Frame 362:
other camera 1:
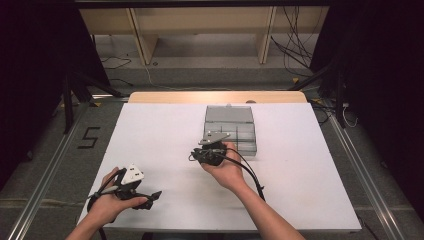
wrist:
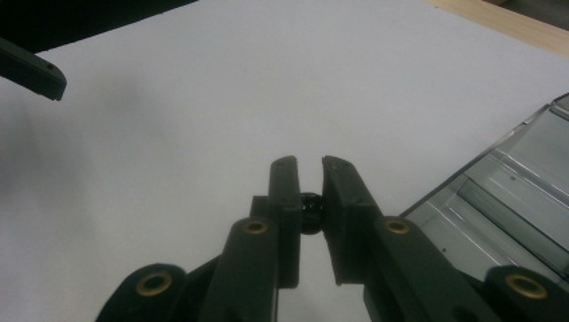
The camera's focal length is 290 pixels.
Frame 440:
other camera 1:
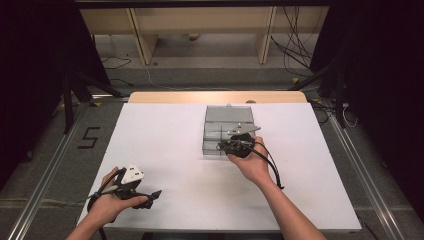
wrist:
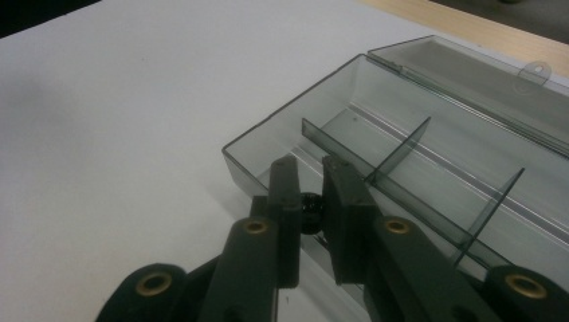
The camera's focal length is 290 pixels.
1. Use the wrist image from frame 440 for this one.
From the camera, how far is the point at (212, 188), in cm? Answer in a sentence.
The picture puts the point at (212, 188) at a depth of 19.7 centimeters.
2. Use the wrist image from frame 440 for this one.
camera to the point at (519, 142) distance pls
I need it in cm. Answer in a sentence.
The camera depth at the point at (519, 142) is 20.6 centimeters.
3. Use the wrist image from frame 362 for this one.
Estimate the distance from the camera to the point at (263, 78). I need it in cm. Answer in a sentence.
In camera coordinates, the point at (263, 78) has a depth of 26.0 centimeters.
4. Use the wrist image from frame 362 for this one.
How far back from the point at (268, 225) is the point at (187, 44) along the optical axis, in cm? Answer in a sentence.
How much farther the point at (187, 44) is than the point at (268, 225) from the camera: 22.7 centimeters.
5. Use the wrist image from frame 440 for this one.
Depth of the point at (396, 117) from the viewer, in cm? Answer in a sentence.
Measured from the camera, the point at (396, 117) is 22.5 centimeters away.
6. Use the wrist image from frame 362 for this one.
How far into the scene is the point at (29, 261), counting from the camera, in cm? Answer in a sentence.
From where the picture was taken, the point at (29, 261) is about 16.8 centimeters away.
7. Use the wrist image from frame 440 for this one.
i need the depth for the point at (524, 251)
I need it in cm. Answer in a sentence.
The distance from the camera to the point at (524, 251) is 16.2 centimeters.
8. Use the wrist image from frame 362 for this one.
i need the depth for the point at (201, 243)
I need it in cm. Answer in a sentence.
From where the picture was taken, the point at (201, 243) is about 16.9 centimeters away.
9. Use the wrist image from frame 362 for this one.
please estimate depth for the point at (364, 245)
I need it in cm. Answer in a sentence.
The point at (364, 245) lies at roughly 7.6 centimeters from the camera.
